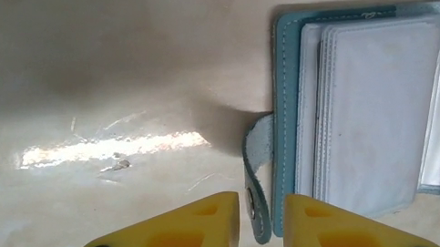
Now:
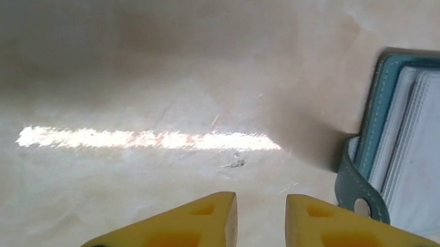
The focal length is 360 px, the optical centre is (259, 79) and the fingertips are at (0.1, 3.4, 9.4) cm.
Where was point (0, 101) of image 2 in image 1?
out of view
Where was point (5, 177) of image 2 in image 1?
out of view
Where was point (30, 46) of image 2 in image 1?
out of view
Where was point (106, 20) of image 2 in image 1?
out of view
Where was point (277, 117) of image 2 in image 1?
[156, 106]
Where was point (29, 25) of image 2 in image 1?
out of view
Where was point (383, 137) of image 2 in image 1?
[300, 110]
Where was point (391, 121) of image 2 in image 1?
[303, 91]
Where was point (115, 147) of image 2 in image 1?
out of view
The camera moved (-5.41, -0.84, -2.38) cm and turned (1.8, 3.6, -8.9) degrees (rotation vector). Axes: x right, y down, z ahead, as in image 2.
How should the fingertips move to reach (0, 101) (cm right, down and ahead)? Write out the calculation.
Match in image 1: out of view, so can't triangulate
Depth by eye ≈ 10.7 cm
Right of the camera = (x − centre x) × depth / focal length = (0 − 259) × 10.7 / 360 = -7.7 cm
Down from the camera = (y − centre y) × depth / focal length = (101 − 79) × 10.7 / 360 = 0.7 cm
From the fingertips = (right, down, depth) − fingertips = (-7.7, 0.7, 10.7) − (0.1, 3.4, 9.4) = (-7.8, -2.7, 1.3) cm
Would closing now pinch that exact spot? no
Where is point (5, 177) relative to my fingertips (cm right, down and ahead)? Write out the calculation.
Match in image 1: out of view, so can't triangulate
Depth by eye ≈ 11.4 cm
Right of the camera ≈ -8.2 cm
Down from the camera ≈ 3.1 cm
From the fingertips = (right, down, depth) − fingertips = (-8.2, 3.1, 11.4) − (0.1, 3.4, 9.4) = (-8.3, -0.3, 2.0) cm
Would closing now pinch that exact spot? no
